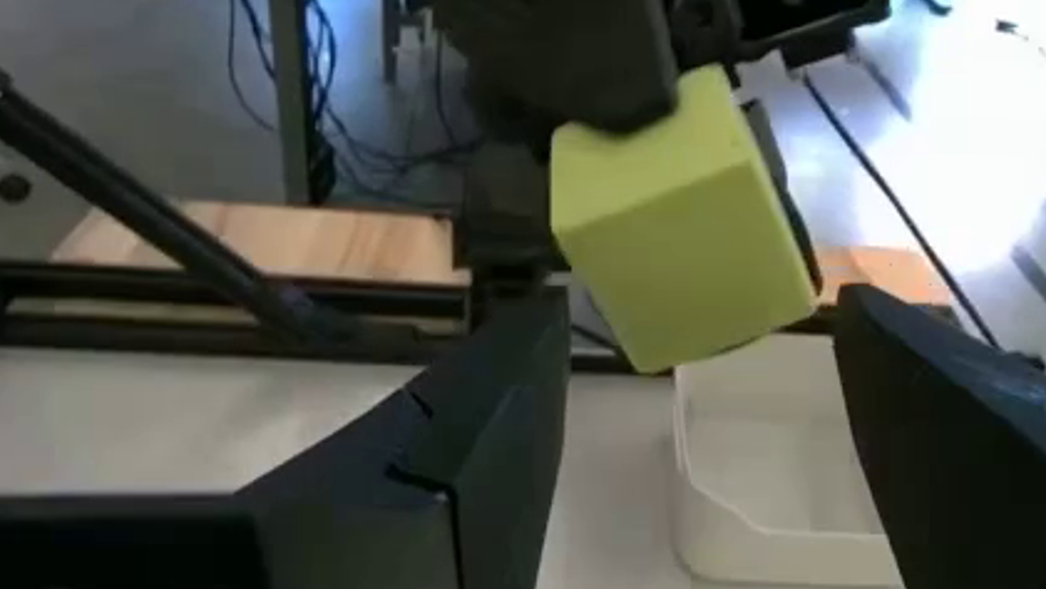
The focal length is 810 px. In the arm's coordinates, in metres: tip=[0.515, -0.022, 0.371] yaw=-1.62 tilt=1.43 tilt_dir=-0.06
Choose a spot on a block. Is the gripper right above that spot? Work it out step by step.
Block: pixel (677, 247)
Going straight down, the gripper lands at: (724, 334)
Error right in the image ~ -0.008 m
Error up in the image ~ 0.005 m
Image right, in the arm's axes = (cos(yaw), sin(yaw)) = (cos(-1.62), sin(-1.62)) = (-0.049, -0.999)
Image up, in the arm's axes = (-sin(yaw), cos(yaw)) = (0.999, -0.049)
Move = error right * image right + error up * image up = -0.008 * (-0.049, -0.999) + 0.005 * (0.999, -0.049) = (0.005, 0.008) m
New position = tip + move = (0.515, -0.022) + (0.005, 0.008) = (0.520, -0.014) m
Distance to move = sqrt(0.005**2 + 0.008**2) = 0.009 m
Lined up (within 0.02 m)? 0.009 < 0.02, so yes
